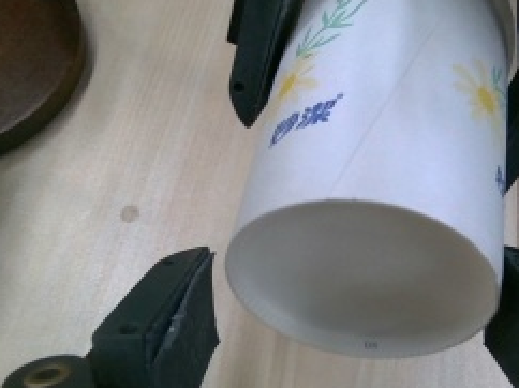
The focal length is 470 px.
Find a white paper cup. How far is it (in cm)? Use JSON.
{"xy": [365, 260], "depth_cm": 7.3}
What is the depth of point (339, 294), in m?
0.093
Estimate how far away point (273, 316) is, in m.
0.102
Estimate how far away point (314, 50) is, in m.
0.082
